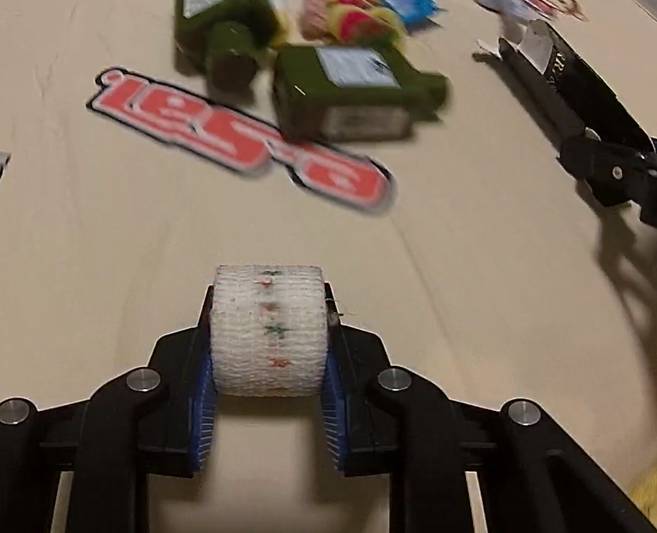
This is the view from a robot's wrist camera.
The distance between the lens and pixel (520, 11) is 0.26m.
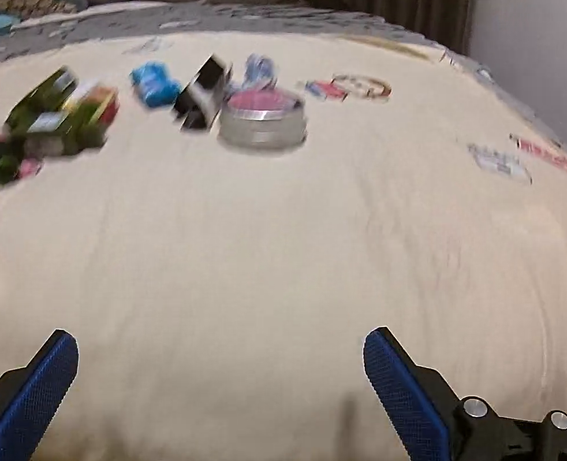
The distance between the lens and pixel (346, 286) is 0.17m.
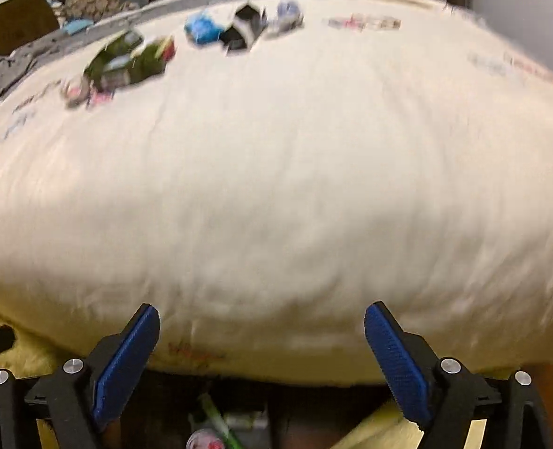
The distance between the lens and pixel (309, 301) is 0.14m.
